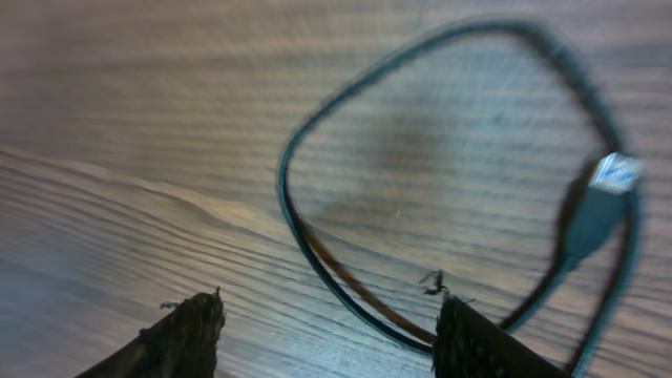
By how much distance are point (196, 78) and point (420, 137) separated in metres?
0.120

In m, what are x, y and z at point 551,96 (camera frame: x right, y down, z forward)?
(0.093, -0.039, 0.143)

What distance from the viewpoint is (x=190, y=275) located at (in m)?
0.189

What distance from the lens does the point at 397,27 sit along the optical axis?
155 millimetres

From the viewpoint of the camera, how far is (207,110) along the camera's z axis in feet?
0.590

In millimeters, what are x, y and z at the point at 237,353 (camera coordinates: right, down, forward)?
(-52, 91, 185)

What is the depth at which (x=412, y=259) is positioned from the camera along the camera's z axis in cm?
16.1

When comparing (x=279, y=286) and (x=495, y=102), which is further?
(x=279, y=286)

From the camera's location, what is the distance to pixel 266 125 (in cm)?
17.3

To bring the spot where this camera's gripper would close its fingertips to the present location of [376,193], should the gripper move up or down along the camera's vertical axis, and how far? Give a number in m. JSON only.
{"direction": "up", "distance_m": 0.032}

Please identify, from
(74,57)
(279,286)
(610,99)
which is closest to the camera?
(610,99)

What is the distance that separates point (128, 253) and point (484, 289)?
0.635ft

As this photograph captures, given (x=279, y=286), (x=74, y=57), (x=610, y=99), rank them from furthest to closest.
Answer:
1. (x=74, y=57)
2. (x=279, y=286)
3. (x=610, y=99)

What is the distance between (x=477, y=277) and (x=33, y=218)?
0.262m

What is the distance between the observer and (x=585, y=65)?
0.139 meters

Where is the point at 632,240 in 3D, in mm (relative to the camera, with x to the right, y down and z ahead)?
(124, 22, 139)

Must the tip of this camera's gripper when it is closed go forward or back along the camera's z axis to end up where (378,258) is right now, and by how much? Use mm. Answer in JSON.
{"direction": "forward", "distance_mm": 70}

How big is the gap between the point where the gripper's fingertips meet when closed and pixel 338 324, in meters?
0.084

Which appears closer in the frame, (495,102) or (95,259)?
(495,102)

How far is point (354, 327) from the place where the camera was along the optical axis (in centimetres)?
16.9

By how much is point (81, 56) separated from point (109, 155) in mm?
61

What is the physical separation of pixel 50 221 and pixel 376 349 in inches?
8.25

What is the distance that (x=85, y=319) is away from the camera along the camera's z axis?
0.208 meters

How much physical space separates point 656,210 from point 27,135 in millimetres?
331

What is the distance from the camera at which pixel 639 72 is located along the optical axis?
0.135m

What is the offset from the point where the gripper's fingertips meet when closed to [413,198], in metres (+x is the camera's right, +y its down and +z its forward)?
(0.038, -0.030, 0.064)

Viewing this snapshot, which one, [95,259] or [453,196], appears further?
[95,259]
